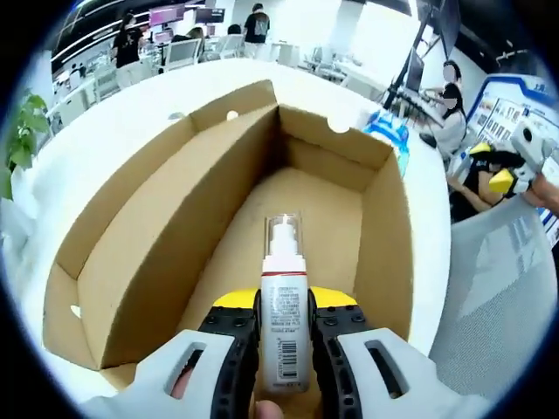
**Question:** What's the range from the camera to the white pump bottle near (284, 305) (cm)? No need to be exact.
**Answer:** Close to 10 cm.

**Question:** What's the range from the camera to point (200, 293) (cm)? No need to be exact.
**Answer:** Close to 14 cm.

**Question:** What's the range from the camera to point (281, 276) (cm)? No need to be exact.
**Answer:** Close to 11 cm.

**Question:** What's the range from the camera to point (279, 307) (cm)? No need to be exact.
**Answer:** Close to 9 cm.

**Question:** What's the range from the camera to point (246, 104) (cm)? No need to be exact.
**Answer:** Close to 21 cm.

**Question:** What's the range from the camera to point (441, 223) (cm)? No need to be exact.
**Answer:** Close to 28 cm.

